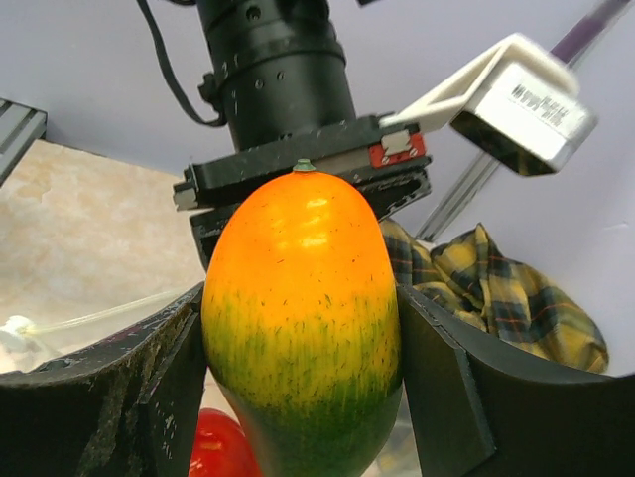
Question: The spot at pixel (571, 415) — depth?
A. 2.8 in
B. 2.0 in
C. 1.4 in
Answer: B.

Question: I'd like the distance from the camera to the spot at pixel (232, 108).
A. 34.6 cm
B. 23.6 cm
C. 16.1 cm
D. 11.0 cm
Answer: C.

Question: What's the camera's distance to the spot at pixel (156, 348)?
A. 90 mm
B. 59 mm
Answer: A.

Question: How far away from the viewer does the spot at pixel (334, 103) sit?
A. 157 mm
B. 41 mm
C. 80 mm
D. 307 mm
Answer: A.

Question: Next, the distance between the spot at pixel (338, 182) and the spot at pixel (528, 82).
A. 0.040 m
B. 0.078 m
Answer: B.

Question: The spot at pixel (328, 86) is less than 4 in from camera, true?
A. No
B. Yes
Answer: A.

